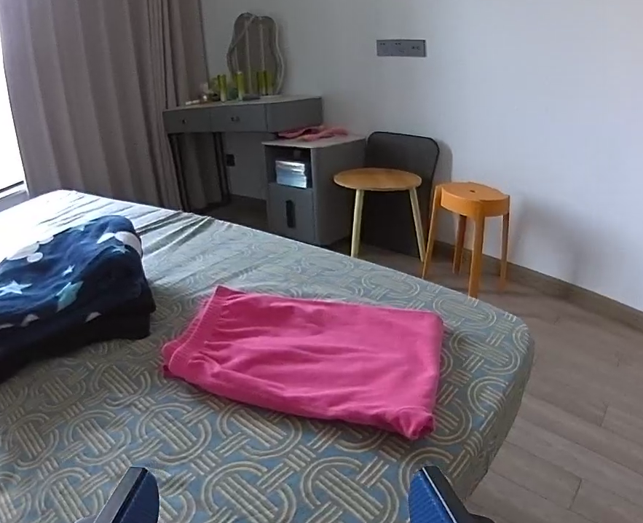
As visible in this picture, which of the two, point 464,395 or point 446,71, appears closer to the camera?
point 464,395

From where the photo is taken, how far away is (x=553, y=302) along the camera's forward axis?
1.748m

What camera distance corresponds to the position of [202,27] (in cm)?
248.4

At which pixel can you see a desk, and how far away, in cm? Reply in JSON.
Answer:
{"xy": [241, 116], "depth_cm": 216.2}

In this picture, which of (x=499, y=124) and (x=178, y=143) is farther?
(x=178, y=143)

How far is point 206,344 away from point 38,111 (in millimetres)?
2026

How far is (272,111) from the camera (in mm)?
2061

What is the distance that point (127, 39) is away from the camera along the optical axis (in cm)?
212.7

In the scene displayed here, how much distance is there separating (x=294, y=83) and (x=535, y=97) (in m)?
1.241

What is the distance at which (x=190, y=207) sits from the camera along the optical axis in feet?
9.308

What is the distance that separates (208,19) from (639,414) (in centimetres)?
291.1

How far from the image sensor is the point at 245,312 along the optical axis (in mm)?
582

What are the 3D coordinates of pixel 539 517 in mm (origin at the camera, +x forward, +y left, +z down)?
(832, -529, 559)

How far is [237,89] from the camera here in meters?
2.338

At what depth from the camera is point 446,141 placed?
6.345ft

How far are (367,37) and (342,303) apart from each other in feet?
5.901

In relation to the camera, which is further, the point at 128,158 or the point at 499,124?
the point at 128,158

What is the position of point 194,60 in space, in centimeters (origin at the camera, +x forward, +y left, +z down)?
(249.5, 73.0, -126.4)
